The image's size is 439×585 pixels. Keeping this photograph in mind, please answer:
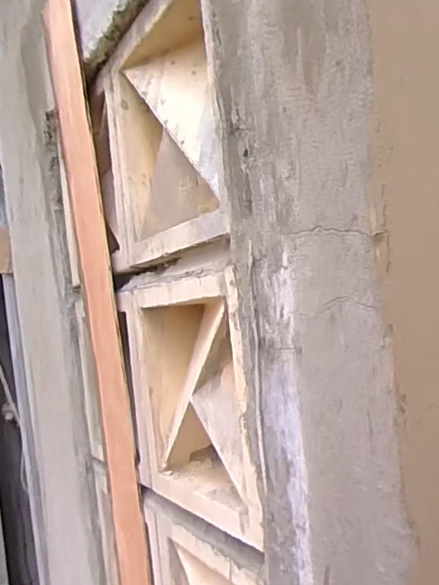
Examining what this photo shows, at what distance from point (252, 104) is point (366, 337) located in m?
0.155

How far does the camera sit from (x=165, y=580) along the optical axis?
0.512 metres

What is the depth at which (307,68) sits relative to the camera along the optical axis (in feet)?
0.905

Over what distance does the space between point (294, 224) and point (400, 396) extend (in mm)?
112

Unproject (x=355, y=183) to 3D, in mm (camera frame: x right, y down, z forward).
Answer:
(64, -50, 252)

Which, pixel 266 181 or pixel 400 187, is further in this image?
pixel 266 181

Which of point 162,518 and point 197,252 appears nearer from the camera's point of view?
point 197,252

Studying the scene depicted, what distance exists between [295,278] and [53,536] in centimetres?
79.6

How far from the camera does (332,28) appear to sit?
25.8 cm

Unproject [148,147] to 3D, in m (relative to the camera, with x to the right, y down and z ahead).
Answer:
(-0.065, -0.135, 0.523)

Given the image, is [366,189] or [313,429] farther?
[313,429]

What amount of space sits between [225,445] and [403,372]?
0.207m

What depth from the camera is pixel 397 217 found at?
8.94 inches

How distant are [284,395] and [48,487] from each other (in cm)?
75.0

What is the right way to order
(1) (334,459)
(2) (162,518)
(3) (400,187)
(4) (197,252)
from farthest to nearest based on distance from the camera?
(2) (162,518)
(4) (197,252)
(1) (334,459)
(3) (400,187)

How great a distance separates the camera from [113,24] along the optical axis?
48.6 centimetres

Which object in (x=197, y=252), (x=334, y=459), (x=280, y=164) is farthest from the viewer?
(x=197, y=252)

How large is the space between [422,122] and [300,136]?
81mm

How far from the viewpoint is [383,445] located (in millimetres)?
243

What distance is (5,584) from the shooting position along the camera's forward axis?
2.179 meters

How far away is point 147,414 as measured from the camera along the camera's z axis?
52.6cm

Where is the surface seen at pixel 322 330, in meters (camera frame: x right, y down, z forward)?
(0.055, 0.021, 0.278)

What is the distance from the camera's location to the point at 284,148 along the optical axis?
296mm
